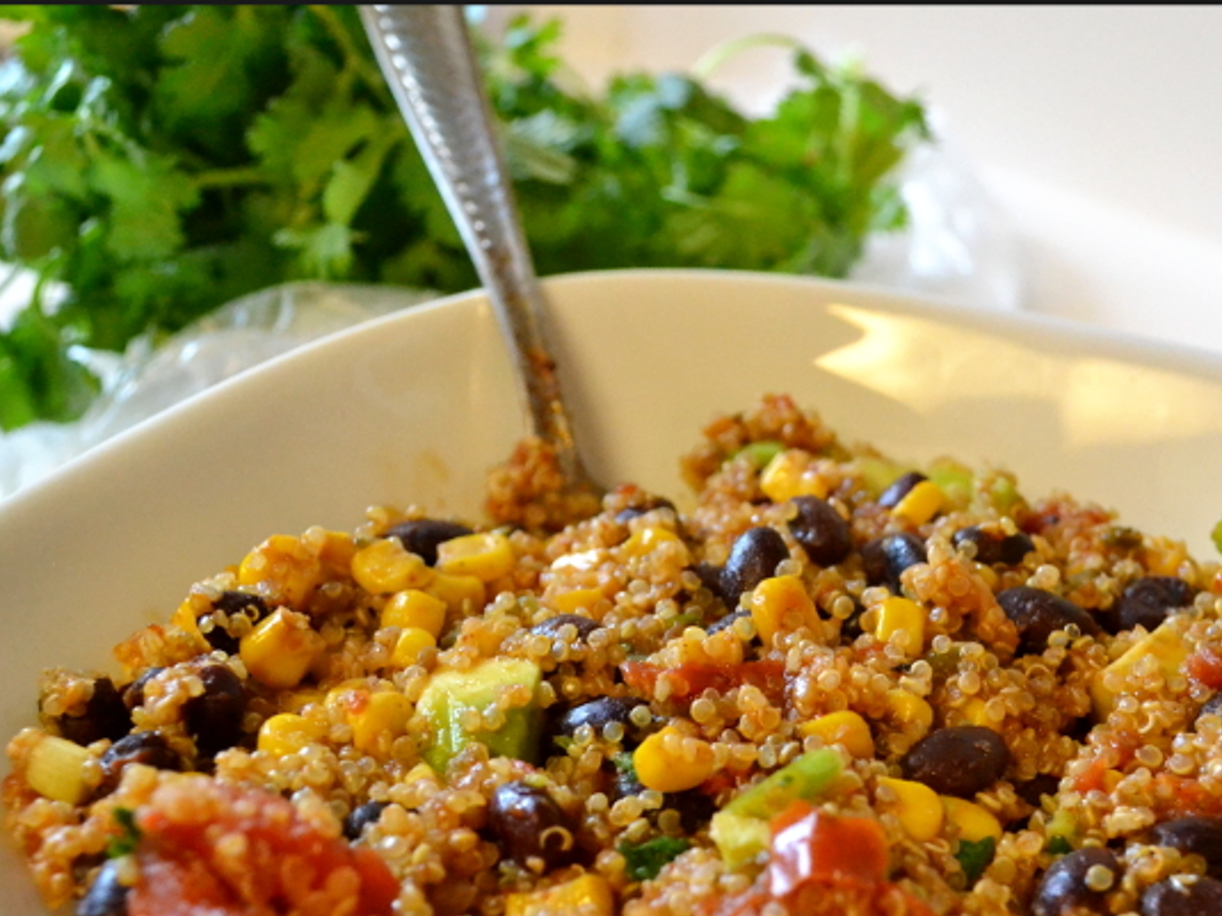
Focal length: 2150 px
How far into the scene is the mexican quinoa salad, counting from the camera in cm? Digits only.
20.8

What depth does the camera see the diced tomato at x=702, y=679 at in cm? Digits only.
24.4

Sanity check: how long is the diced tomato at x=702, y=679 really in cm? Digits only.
1.8

